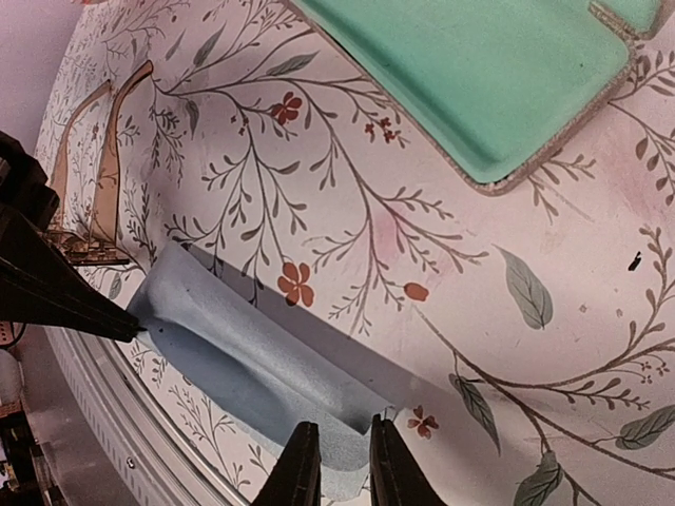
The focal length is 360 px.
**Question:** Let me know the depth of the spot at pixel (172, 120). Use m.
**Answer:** 0.192 m.

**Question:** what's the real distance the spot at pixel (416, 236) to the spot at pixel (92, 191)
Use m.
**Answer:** 0.286 m.

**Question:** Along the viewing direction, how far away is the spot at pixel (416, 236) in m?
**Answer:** 0.113 m.

